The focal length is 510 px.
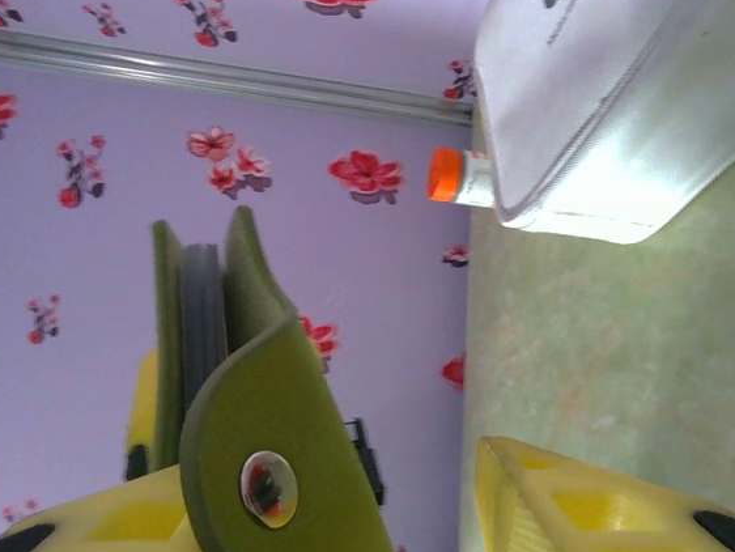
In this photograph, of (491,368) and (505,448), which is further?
(491,368)

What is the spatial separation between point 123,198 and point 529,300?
0.579 m

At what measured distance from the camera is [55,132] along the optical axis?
731mm

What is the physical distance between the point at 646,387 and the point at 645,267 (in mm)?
80

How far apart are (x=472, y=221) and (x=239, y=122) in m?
0.387

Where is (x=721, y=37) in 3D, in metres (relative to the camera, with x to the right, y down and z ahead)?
(0.151, -0.102, 0.214)

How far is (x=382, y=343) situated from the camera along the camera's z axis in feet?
2.480

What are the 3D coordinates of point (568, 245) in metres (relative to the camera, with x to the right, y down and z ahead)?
(0.177, -0.027, 0.450)

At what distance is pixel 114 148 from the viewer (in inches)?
29.23

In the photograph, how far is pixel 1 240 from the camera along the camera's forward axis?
2.282 ft

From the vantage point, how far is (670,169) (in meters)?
0.285

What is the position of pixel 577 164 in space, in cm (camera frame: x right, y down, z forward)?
(11.9, -6.3, 28.7)

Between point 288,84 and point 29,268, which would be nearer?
point 29,268

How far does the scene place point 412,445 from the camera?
2.409 ft

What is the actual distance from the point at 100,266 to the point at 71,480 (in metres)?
0.286

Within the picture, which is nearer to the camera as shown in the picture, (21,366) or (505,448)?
(505,448)

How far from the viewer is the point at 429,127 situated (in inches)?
32.43

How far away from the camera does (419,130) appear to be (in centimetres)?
82.1

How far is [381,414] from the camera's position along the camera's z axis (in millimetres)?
737

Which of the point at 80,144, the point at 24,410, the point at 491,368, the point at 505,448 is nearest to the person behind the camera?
the point at 505,448

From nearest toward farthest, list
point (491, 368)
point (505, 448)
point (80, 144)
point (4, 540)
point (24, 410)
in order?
point (4, 540)
point (505, 448)
point (491, 368)
point (24, 410)
point (80, 144)

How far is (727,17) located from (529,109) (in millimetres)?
140

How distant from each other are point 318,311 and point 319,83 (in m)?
0.355
